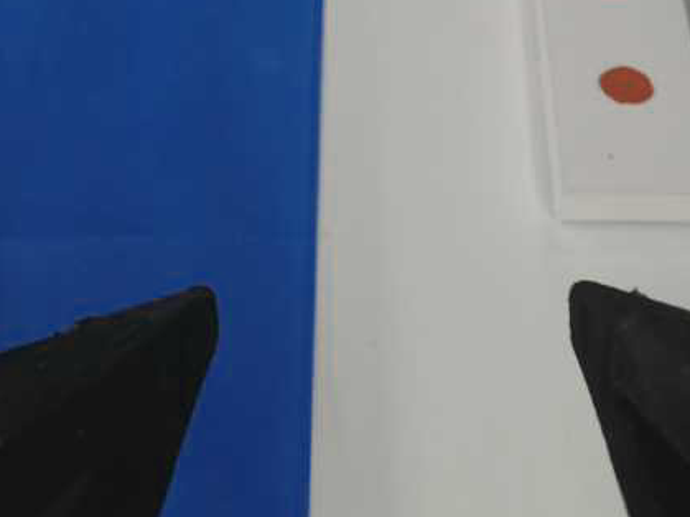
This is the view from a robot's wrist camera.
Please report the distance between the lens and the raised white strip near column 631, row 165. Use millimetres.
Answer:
356 millimetres
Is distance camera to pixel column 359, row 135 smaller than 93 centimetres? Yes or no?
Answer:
Yes
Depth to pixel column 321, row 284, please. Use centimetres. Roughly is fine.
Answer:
35 centimetres
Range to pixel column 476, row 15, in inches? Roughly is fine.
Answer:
16 inches
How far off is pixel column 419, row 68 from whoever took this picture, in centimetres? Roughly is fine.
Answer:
40 centimetres
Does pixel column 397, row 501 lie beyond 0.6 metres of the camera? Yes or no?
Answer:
No
